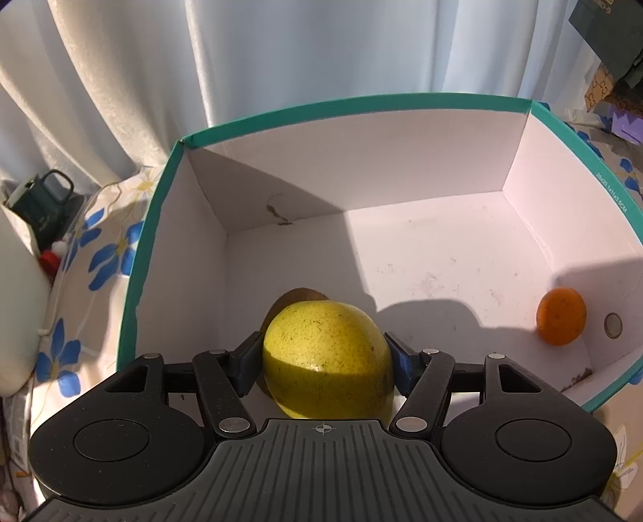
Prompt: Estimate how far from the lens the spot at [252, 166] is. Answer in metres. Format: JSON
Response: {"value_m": 0.212}

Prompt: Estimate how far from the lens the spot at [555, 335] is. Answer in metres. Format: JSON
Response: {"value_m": 0.158}

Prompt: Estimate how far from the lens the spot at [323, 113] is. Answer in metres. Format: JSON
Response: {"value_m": 0.185}

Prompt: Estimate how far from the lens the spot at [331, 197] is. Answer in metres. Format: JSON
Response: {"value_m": 0.249}

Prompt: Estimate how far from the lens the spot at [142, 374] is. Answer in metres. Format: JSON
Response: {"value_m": 0.081}

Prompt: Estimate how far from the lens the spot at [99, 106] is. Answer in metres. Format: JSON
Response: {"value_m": 0.247}

